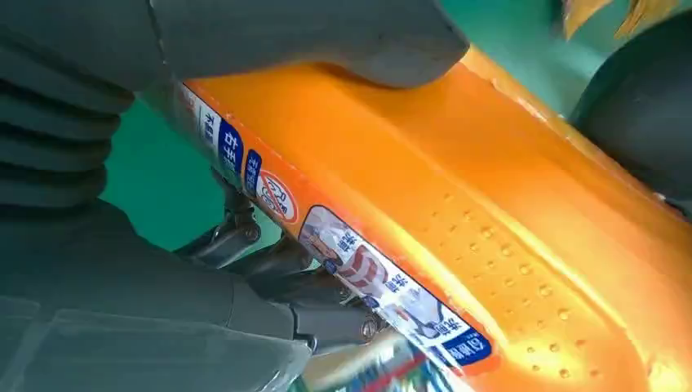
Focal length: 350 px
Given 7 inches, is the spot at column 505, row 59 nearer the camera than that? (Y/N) N.
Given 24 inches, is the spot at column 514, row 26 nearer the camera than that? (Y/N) Y.
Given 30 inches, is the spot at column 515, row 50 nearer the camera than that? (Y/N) Y.
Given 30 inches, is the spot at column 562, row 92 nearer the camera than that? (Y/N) Y.
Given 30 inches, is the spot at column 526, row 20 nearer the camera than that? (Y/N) Y.
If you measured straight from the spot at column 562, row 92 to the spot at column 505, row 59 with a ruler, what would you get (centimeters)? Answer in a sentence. The segment joining the spot at column 562, row 92 and the spot at column 505, row 59 has a length of 13.9 centimeters.
